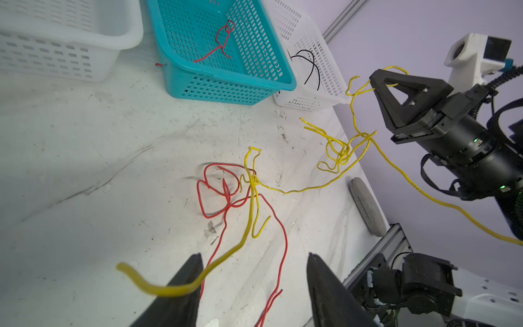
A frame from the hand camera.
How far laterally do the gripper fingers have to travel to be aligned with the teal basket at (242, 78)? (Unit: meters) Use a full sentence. I need to move sideways to line up with the teal basket at (242, 78), and the move is 0.018 meters to the left.
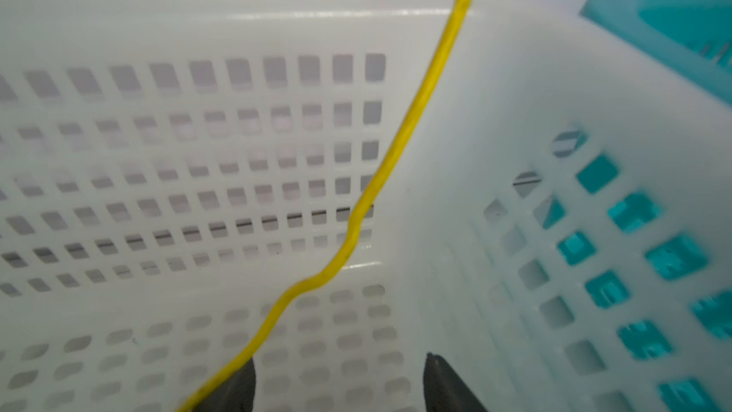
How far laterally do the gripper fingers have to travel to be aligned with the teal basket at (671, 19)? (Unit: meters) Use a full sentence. I need to move sideways to line up with the teal basket at (671, 19), and the move is 0.114 meters to the right.
